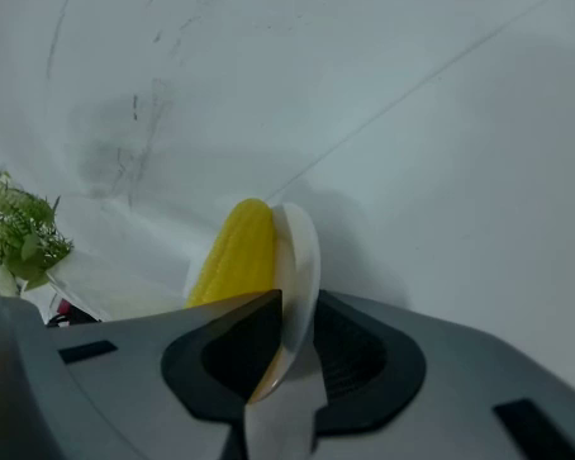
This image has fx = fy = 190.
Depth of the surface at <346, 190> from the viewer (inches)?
5.7
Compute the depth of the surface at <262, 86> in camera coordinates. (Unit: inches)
5.0
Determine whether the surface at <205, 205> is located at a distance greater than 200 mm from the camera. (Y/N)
Y
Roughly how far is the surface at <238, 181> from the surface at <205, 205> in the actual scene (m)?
0.064
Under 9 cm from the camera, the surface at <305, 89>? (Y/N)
N
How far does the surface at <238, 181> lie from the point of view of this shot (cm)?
20.7
